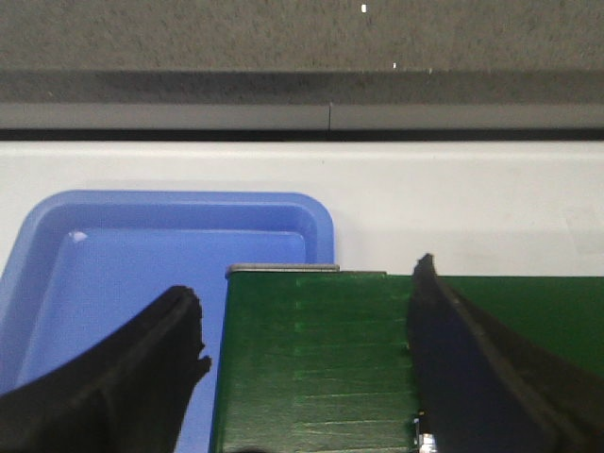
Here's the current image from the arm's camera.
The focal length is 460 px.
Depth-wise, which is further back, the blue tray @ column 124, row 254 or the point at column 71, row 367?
the blue tray @ column 124, row 254
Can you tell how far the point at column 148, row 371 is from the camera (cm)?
8.7 cm
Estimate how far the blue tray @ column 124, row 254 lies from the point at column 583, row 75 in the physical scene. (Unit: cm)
42.0 cm
